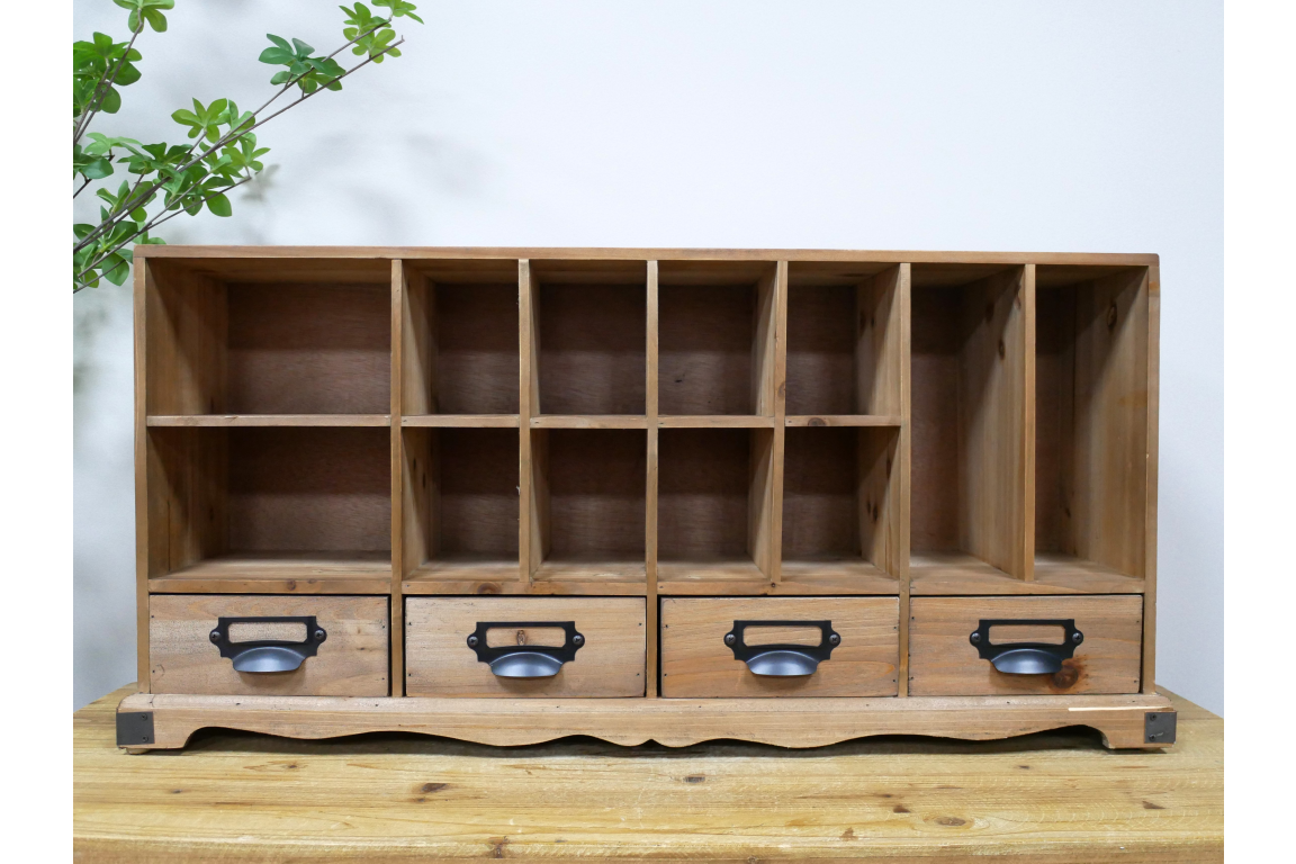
### hmm, the wooden plank @ (667, 253) or the vertical wooden divider @ (397, 471), which one is actually larger
The wooden plank.

### How long is the cabinet base molding, measured along its longest visible side in m?
Around 0.765m.

### Along its longest axis, how long is the open cubby compartment @ (970, 428) in m?
Around 0.275m.

### nearer the camera? the open cubby compartment @ (970, 428) or the wooden plank @ (667, 253)
The wooden plank.

### How wide is the open cubby compartment @ (970, 428) where the fingers would close on it in m?
Around 0.097m.

### Camera distance of the vertical wooden divider @ (397, 471) in m?
Around 0.576m.

